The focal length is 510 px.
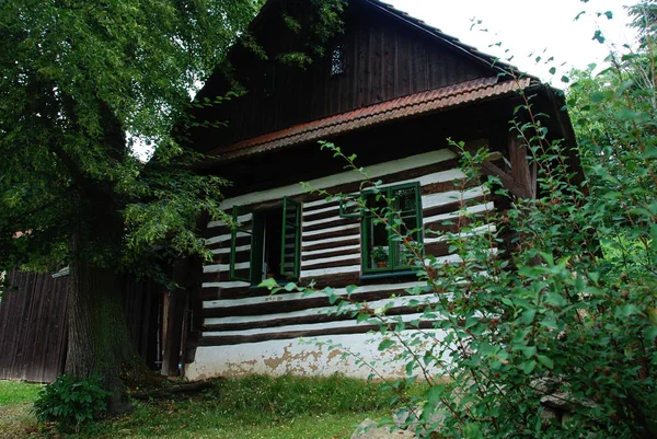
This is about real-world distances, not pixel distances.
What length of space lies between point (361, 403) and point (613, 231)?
452 cm

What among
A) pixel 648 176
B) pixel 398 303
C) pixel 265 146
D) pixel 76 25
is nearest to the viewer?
pixel 648 176

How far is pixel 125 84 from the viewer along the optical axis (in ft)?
22.1

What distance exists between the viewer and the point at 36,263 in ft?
26.0

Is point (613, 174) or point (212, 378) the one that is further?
point (212, 378)

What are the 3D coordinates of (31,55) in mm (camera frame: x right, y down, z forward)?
(-3544, -1958, 6066)

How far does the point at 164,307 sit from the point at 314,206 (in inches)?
234

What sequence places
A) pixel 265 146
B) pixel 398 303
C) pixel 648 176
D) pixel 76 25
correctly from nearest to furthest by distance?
pixel 648 176, pixel 76 25, pixel 398 303, pixel 265 146

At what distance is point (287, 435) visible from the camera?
5.33 metres

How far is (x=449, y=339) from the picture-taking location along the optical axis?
2049 millimetres

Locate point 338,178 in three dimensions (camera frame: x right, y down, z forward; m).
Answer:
(0.17, -0.66, 8.32)

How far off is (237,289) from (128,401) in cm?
251

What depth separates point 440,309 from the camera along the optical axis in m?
2.17

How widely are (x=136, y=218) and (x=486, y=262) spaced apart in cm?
511

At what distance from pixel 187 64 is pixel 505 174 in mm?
5949

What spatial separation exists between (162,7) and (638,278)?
22.1 feet

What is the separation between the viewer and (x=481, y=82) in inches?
281

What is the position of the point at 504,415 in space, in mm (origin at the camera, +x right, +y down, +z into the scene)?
(709, 791, 2053)

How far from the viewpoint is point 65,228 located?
731 cm

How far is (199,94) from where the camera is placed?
35.7ft

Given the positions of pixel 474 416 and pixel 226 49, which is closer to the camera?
pixel 474 416

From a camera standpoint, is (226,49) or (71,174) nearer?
(71,174)

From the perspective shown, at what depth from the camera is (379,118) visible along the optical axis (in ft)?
24.2
